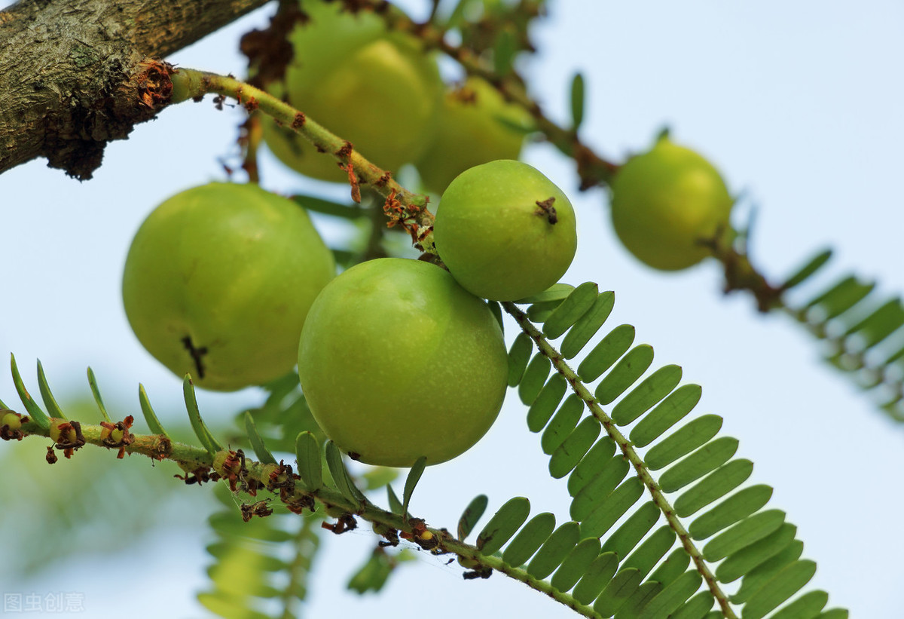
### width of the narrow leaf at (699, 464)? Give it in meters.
About 0.003 meters.

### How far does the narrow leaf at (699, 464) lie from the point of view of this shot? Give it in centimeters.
About 15.0 centimeters.

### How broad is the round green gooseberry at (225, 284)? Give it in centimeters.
About 2.7 centimeters.

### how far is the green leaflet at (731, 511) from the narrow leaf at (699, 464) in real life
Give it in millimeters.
About 7 millimeters.

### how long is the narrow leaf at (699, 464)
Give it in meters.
About 0.011 meters.

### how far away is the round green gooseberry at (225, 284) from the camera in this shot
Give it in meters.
About 0.170 meters.

